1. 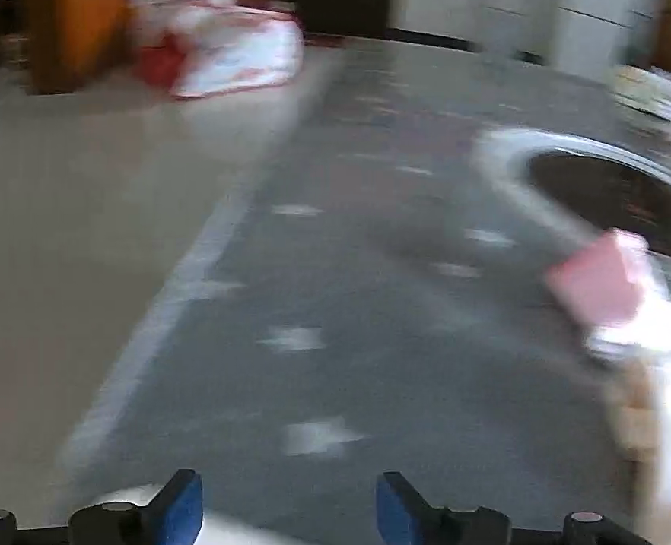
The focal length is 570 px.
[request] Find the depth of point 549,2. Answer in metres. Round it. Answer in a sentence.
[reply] In this image, the depth of point 549,2 is roughly 3.67 metres.
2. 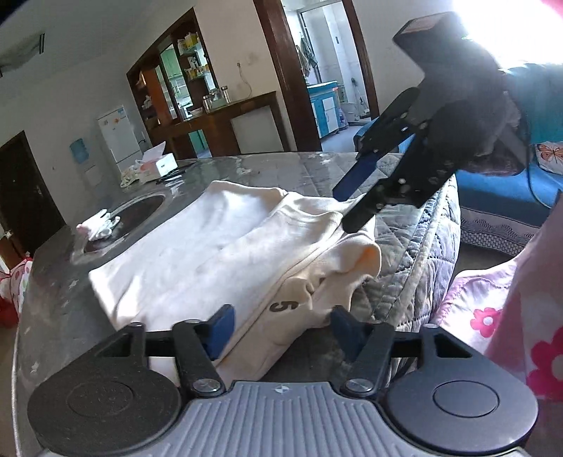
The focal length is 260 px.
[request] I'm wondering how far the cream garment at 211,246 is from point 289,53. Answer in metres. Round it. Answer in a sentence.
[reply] The 3D distance between point 289,53 and the cream garment at 211,246 comes to 2.33 metres.
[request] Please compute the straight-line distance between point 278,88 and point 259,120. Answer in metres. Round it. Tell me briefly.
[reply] Straight-line distance, point 278,88 to point 259,120: 0.43 metres.
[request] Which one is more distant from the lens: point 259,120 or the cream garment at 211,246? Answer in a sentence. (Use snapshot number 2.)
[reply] Of point 259,120 and the cream garment at 211,246, the one with the larger depth is point 259,120.
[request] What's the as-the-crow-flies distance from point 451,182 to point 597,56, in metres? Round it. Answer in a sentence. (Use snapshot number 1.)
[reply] The Euclidean distance from point 451,182 to point 597,56 measures 3.85 metres.
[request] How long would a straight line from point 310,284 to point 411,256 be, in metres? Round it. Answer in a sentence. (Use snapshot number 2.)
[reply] The actual distance between point 310,284 and point 411,256 is close to 0.10 metres.
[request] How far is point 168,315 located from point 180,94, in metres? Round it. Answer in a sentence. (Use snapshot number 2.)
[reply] The straight-line distance between point 168,315 and point 180,94 is 4.48 metres.
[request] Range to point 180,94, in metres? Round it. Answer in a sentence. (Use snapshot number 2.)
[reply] From where the picture was taken, point 180,94 is about 3.50 metres away.
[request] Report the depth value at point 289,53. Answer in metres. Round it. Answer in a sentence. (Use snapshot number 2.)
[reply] The z-distance from the camera to point 289,53 is 1.86 metres.
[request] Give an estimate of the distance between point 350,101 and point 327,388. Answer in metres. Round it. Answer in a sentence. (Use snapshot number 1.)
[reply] Point 327,388 lies at a distance from point 350,101 of about 0.46 metres.
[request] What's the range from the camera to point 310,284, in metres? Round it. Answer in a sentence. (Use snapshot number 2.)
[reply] The range from the camera to point 310,284 is 0.18 metres.
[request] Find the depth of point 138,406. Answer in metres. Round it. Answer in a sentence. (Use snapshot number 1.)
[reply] The photo places point 138,406 at a depth of 0.24 metres.
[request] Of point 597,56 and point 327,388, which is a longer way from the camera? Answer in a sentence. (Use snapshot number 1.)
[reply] Between point 327,388 and point 597,56, the one that lies farther from the camera is point 597,56.
